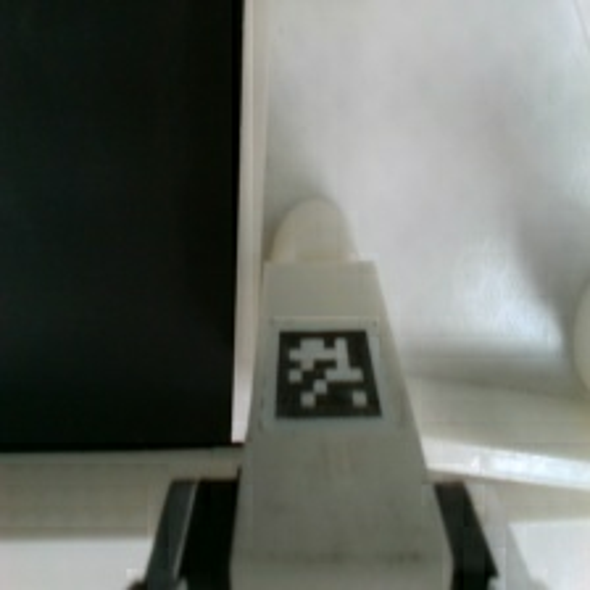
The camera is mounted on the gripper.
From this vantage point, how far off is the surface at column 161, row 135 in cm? 14.3 centimeters
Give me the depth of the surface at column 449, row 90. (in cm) 13.9 centimeters
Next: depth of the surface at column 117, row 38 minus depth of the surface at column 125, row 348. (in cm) -2.3 centimeters
